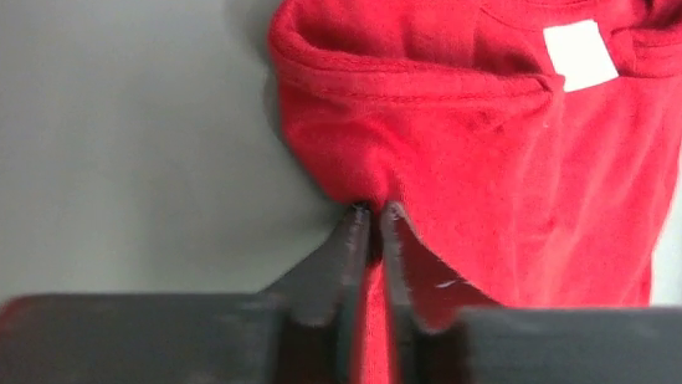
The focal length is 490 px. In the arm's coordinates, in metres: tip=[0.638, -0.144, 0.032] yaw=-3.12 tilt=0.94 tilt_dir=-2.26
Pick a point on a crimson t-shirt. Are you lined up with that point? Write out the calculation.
Crimson t-shirt: at (463, 113)
Going straight down, the gripper lands at: (373, 213)
Gap right in the picture ≈ 0.028 m
Gap up in the picture ≈ 0.029 m
Picture right, in the arm's axes = (cos(yaw), sin(yaw)) = (cos(-3.12), sin(-3.12)) = (-1.000, -0.022)
Picture up, in the arm's axes = (-sin(yaw), cos(yaw)) = (0.022, -1.000)
Move = gap right * picture right + gap up * picture up = 0.028 * (-1.000, -0.022) + 0.029 * (0.022, -1.000) = (-0.027, -0.030) m
Goal = tip + move = (0.638, -0.144) + (-0.027, -0.030) = (0.611, -0.174) m
Distance to move = sqrt((-0.027)^2 + (-0.030)^2) = 0.040 m
Lined up (within 0.02 m)? 0.040 >= 0.02, so no
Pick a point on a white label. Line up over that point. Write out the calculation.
White label: at (579, 55)
Going straight down, the gripper lands at: (373, 213)
Gap right in the picture ≈ 0.109 m
Gap up in the picture ≈ 0.046 m
Picture right, in the arm's axes = (cos(yaw), sin(yaw)) = (cos(-3.12), sin(-3.12)) = (-1.000, -0.022)
Picture up, in the arm's axes = (-sin(yaw), cos(yaw)) = (0.022, -1.000)
Move = gap right * picture right + gap up * picture up = 0.109 * (-1.000, -0.022) + 0.046 * (0.022, -1.000) = (-0.108, -0.048) m
Goal = tip + move = (0.638, -0.144) + (-0.108, -0.048) = (0.530, -0.192) m
Distance to move = sqrt((-0.108)^2 + (-0.048)^2) = 0.118 m
Already lined up (within 0.02 m)? 0.118 >= 0.02, so no
